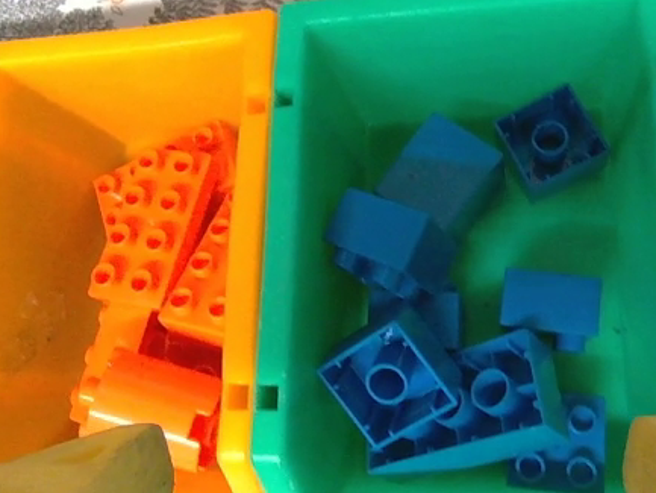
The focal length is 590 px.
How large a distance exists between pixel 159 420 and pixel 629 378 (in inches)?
6.29

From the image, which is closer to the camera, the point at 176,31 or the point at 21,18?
the point at 176,31

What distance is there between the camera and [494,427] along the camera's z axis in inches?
7.14

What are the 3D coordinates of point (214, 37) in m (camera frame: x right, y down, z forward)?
(-0.037, -0.070, 0.198)

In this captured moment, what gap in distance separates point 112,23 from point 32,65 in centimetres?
11.1

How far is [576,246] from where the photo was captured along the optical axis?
218 millimetres

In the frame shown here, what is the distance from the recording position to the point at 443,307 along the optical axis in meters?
0.199

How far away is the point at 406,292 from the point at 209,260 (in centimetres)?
7.8

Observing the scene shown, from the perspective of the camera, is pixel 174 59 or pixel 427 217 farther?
pixel 174 59

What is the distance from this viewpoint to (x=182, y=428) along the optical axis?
0.196 metres

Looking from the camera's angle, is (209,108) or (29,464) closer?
(29,464)

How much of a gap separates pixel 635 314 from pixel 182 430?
0.494 ft

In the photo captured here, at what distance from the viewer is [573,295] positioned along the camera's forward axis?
0.187 metres

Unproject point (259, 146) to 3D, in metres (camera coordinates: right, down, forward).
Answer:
(-0.021, -0.031, 0.184)

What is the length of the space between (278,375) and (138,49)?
0.122m

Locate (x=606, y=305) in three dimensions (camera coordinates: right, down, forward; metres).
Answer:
(0.104, 0.022, 0.211)

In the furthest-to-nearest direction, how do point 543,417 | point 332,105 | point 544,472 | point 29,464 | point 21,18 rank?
point 21,18 > point 332,105 > point 544,472 > point 543,417 > point 29,464

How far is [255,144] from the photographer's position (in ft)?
0.607

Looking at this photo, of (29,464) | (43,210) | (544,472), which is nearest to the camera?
(29,464)

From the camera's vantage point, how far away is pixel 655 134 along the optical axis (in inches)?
5.86

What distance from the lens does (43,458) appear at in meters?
0.083

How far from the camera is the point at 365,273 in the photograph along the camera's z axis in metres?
0.188

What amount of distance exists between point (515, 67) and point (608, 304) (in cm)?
9.3
